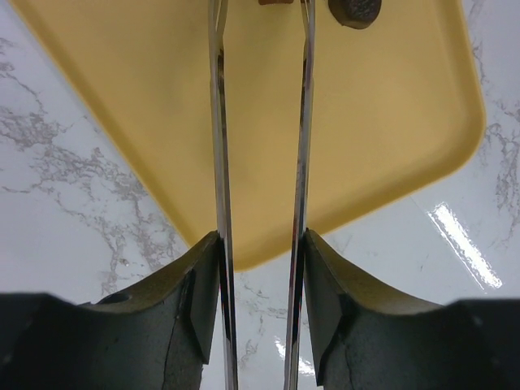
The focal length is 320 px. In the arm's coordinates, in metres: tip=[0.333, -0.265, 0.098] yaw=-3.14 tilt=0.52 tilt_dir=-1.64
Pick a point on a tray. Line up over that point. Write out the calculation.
Tray: pixel (391, 121)
Where the gripper would land: (257, 182)
Gap right in the image ≈ 0.091 m
Gap up in the image ≈ 0.042 m
Image right, in the arm's axes = (cos(yaw), sin(yaw)) = (cos(-3.14), sin(-3.14)) = (-1.000, -0.002)
Image up, in the arm's axes = (-sin(yaw), cos(yaw)) = (0.002, -1.000)
Move = gap right × image right + gap up × image up = 0.091 × (-1.000, -0.002) + 0.042 × (0.002, -1.000) = (-0.091, -0.042) m
New position = tip + move = (0.333, -0.265) + (-0.091, -0.042) = (0.242, -0.307) m
Length of the move = √((-0.091)² + (-0.042)²) = 0.100 m
Lined up already (within 0.02 m)? 0.100 ≥ 0.02, so no
